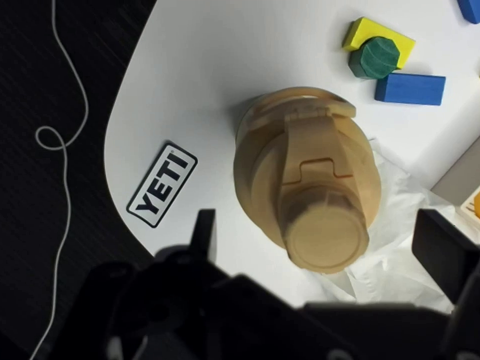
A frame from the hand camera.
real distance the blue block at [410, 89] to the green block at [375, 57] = 5 centimetres
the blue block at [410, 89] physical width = 3 centimetres
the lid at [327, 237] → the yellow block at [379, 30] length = 28 centimetres
